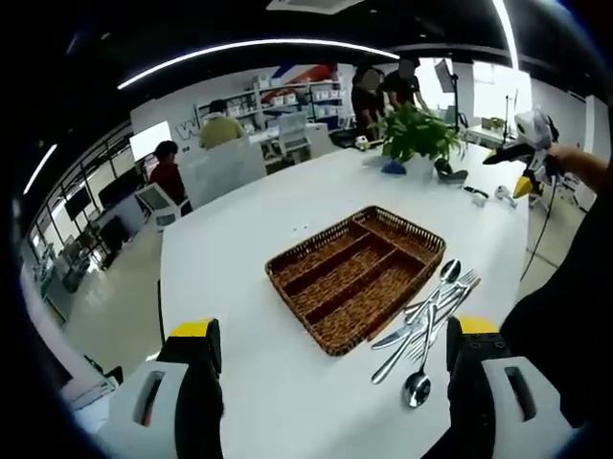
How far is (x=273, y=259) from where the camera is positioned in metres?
0.44

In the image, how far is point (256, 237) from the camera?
606 millimetres

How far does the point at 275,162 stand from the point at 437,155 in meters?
2.88

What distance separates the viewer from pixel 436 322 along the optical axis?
313 mm

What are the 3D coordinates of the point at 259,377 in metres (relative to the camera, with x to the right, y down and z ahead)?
(-0.114, 0.246, 0.273)

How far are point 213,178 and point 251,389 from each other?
104.4cm

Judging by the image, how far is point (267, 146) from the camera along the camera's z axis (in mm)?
2786

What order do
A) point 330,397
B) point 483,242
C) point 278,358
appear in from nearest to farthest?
1. point 330,397
2. point 278,358
3. point 483,242

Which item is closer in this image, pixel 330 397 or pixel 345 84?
pixel 330 397

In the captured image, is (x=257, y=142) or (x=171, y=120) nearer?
(x=257, y=142)

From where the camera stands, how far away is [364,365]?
0.28 m

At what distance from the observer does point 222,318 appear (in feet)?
1.24

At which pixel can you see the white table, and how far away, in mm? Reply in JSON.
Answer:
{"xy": [287, 402], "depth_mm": 237}

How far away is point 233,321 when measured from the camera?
0.37 metres

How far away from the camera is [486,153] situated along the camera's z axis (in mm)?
1157

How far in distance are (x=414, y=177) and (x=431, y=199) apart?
20.9cm

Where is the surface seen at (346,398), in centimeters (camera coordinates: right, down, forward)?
(3.3, 25.2, 23.6)

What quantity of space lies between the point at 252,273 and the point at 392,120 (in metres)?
0.75
